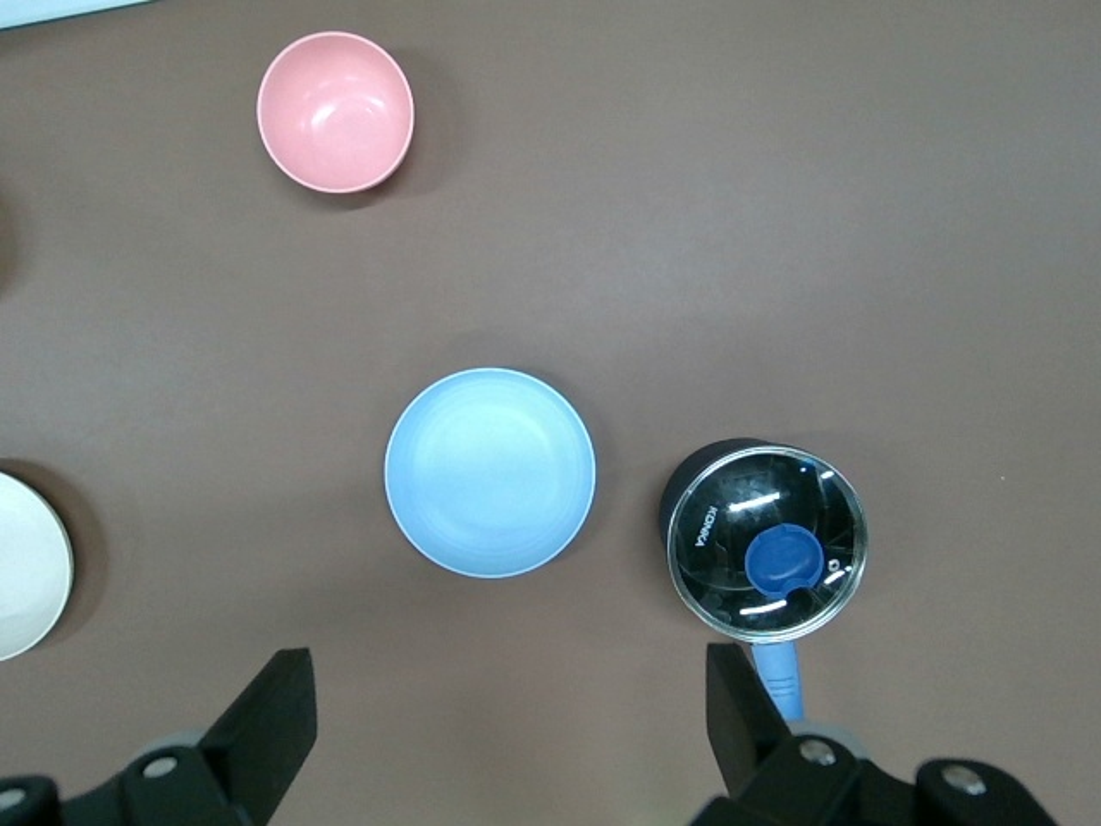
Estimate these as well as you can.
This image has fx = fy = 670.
Operator: How wide does the blue plate located at (491, 463) measure (centimeters)?
Robot: The estimated width of the blue plate located at (491, 463) is 19.6 centimeters.
Operator: Where along the depth axis is the pink plate located at (334, 102), counting from the camera (centimeters)?
Robot: From the look of it, the pink plate located at (334, 102) is 61.0 centimeters from the camera.
Operator: depth of the blue plate located at (491, 463)
(Unit: centimeters)
Robot: The blue plate located at (491, 463) appears at a camera distance of 64.6 centimeters.
